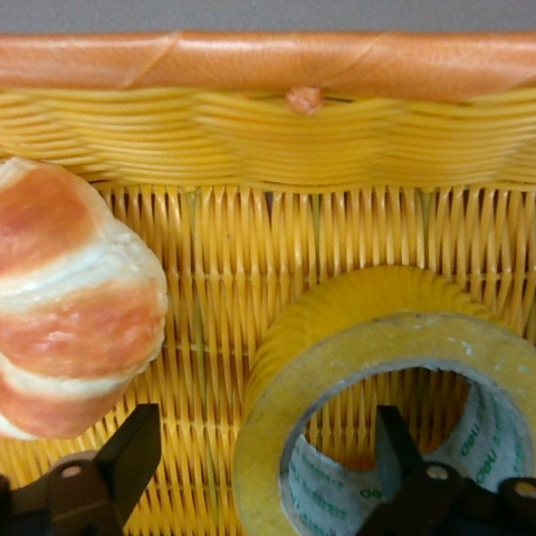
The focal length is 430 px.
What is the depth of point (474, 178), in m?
0.151
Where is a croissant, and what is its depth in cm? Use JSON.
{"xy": [50, 297], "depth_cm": 12.3}
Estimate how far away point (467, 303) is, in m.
0.142
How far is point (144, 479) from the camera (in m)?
0.141
